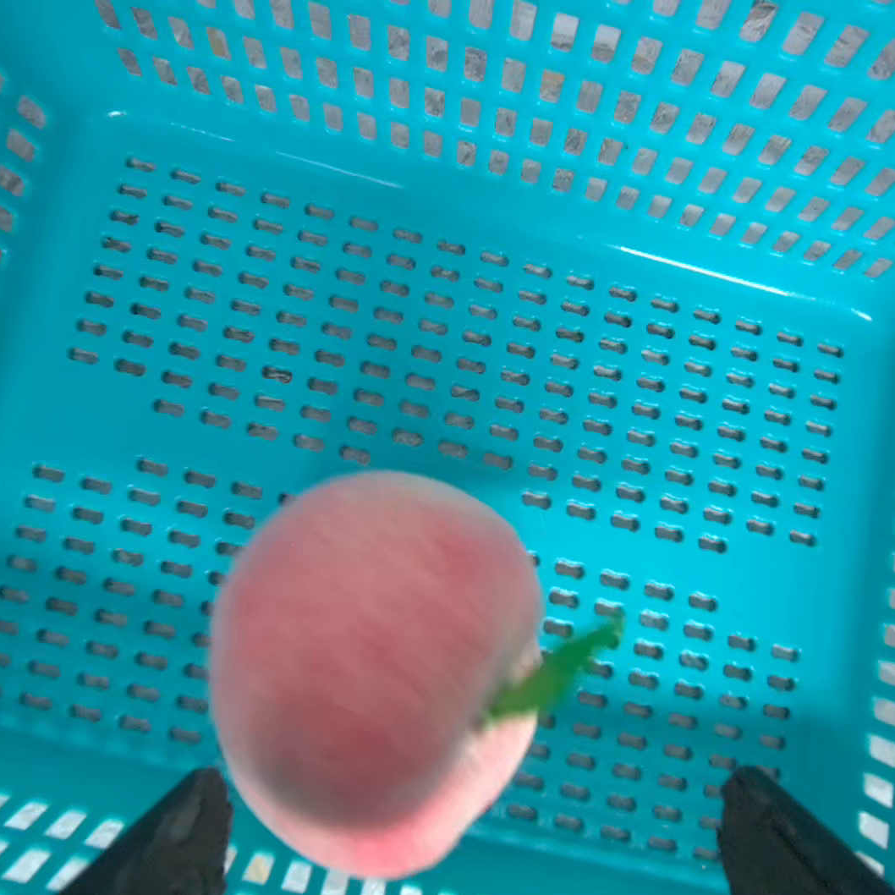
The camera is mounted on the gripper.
Q: Check the distance from my fingertips to the teal basket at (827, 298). Report lengths in centimeters.
A: 19 cm
